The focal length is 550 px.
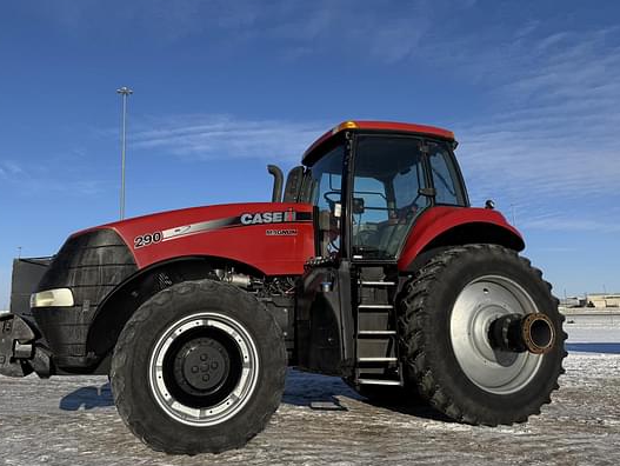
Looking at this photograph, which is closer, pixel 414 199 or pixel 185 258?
pixel 185 258

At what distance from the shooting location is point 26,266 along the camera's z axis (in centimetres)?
501

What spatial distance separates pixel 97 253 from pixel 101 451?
136cm

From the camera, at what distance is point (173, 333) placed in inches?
141

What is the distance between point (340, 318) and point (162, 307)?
1.32 meters

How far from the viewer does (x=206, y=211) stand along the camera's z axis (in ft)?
14.0

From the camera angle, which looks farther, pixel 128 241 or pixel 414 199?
pixel 414 199

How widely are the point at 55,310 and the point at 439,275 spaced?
2.87 metres

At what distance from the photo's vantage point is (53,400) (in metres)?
6.14

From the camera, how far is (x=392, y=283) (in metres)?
4.56

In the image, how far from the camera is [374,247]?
15.5 ft

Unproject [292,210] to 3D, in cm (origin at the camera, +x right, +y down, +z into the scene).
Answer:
(-15, -19, 462)

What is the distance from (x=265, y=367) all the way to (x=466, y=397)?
161cm

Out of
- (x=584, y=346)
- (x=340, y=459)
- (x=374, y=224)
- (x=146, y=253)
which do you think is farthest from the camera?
(x=584, y=346)

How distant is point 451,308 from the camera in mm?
4285

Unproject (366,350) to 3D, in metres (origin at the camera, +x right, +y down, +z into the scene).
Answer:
(0.43, 0.90, 4.29)

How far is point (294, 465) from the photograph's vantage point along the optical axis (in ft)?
10.7

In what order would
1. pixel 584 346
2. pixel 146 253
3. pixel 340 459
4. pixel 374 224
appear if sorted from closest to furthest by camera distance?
pixel 340 459
pixel 146 253
pixel 374 224
pixel 584 346

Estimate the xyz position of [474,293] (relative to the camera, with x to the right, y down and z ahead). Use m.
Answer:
(1.35, 0.50, 4.59)

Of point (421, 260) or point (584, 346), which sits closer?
point (421, 260)

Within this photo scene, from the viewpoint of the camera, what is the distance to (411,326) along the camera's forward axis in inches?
164

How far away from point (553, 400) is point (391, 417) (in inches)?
73.9

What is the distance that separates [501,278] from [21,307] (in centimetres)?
419
